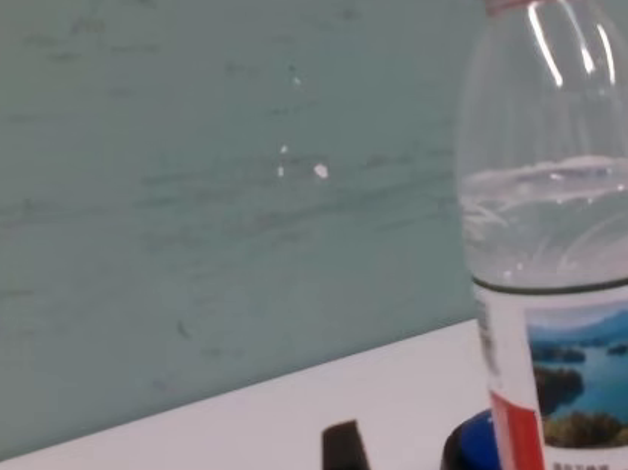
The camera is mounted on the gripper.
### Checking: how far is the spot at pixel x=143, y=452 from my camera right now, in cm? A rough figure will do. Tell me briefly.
That's 49 cm.

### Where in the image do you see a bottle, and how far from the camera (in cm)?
x=572, y=208, 24 cm

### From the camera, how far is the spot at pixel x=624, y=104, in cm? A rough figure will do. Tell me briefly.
24 cm, roughly.

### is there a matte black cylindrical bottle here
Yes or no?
no

